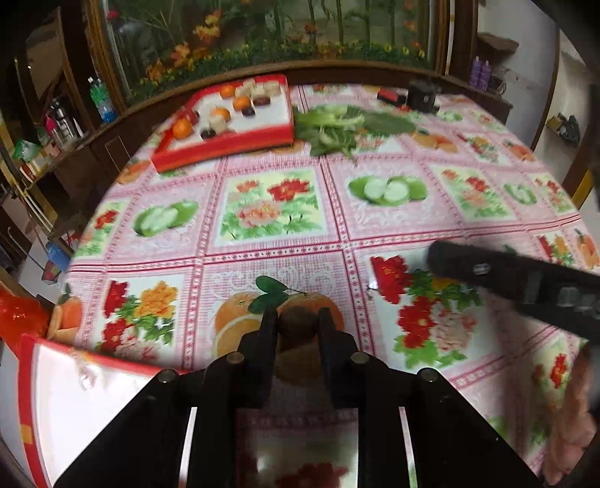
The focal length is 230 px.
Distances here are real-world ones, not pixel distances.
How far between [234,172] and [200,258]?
12.2 centimetres

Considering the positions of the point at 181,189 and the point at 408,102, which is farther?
the point at 408,102

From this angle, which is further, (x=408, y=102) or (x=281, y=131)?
(x=408, y=102)

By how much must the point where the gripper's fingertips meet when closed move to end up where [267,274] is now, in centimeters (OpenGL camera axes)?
(-2.2, 2.0, -4.2)

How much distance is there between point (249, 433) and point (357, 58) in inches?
53.52

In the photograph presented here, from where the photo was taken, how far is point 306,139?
11.02 inches

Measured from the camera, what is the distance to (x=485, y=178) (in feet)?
0.752

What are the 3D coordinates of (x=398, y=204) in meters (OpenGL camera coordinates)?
(0.096, 0.047, -0.203)

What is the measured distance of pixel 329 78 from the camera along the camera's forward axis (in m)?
0.875

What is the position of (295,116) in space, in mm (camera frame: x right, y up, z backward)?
(-3, 218, -319)

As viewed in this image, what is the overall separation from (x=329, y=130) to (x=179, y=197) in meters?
0.207

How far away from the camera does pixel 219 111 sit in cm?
30.6

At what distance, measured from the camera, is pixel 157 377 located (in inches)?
2.46

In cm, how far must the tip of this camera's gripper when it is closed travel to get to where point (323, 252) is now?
6.4

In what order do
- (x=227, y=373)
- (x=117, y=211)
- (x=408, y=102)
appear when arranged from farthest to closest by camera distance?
(x=408, y=102), (x=117, y=211), (x=227, y=373)

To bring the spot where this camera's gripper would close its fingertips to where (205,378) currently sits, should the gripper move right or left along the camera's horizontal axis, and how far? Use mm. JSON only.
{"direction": "left", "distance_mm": 31}

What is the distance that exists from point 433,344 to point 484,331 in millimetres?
50

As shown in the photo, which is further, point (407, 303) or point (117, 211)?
point (117, 211)

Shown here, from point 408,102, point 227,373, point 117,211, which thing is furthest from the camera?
point 408,102

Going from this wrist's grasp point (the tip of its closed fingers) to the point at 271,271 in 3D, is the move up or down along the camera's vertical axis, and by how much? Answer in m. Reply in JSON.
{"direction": "up", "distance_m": 0.021}

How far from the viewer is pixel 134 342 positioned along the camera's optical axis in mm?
142

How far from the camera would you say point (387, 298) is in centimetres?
15.3

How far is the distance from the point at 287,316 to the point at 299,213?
0.110 m

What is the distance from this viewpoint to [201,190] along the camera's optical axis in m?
0.239

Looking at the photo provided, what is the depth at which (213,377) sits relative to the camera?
0.066 metres

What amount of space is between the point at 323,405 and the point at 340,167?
0.226 metres

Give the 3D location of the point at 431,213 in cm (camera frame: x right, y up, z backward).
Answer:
(13.0, 4.0, -19.5)
